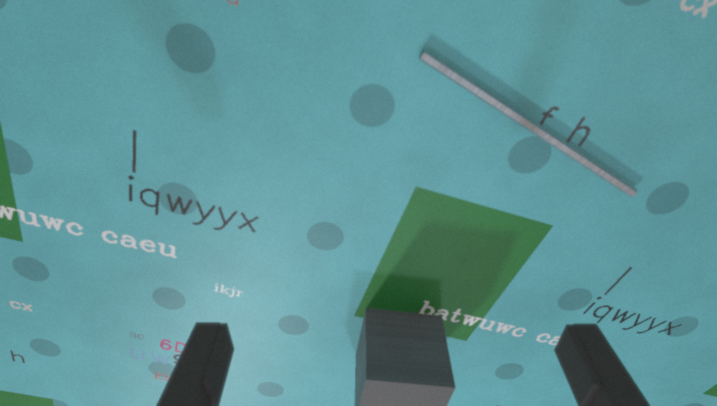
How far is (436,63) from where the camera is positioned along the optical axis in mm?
110

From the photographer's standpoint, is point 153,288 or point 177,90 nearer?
point 177,90

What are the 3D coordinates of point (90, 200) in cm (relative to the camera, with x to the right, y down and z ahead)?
(-9.0, -0.1, 14.1)

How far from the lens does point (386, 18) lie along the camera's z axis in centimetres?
10.7

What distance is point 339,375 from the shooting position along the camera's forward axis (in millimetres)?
198

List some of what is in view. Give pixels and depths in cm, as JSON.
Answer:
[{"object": "block", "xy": [402, 360], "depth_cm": 15.2}]

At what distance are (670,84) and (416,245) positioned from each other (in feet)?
0.291

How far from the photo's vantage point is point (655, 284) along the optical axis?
0.525ft

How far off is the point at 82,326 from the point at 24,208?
0.205 feet

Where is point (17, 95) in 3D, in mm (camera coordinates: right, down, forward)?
(-98, -31, 120)

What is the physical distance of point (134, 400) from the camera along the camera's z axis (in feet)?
0.696

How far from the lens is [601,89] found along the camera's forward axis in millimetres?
116

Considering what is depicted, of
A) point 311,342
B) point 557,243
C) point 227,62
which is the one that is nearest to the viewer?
point 227,62

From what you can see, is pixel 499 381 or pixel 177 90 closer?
pixel 177 90

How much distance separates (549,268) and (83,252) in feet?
0.569

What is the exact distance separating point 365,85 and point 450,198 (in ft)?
0.156

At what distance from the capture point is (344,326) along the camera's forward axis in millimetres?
177

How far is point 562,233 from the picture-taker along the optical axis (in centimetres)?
14.6
